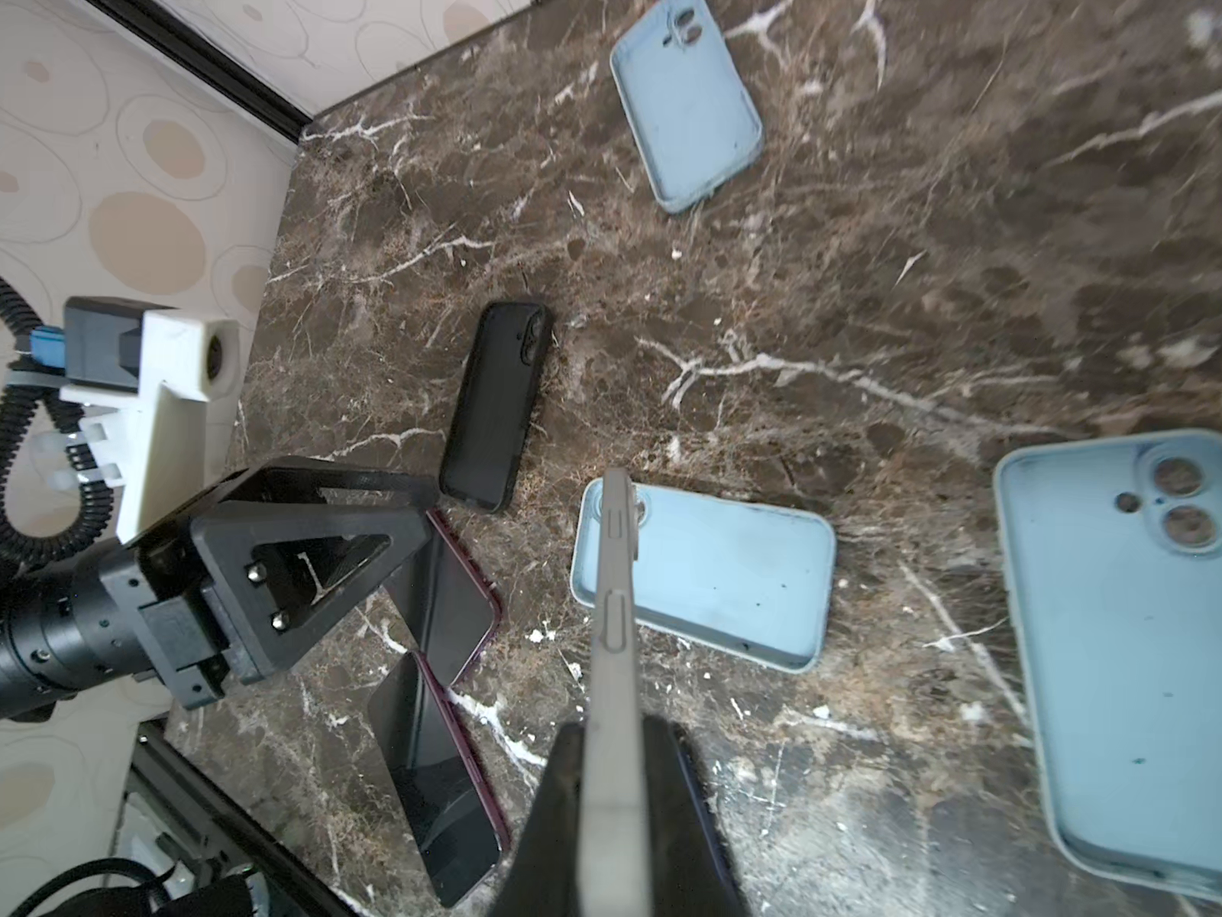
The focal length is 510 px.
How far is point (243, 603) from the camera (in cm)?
19.8
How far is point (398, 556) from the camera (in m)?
0.226
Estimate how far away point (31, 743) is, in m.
0.529
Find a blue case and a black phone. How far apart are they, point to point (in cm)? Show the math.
Blue case: at (684, 97), depth: about 34.8 cm
Black phone: at (444, 600), depth: about 37.7 cm
Gap in the image plane: about 37.0 cm
Depth gap = 37.7 - 34.8 = 2.9 cm
Straight-line distance = sqrt(gap in the image plane^2 + depth gap^2) = sqrt(37.0^2 + 2.9^2) = 37.1 cm
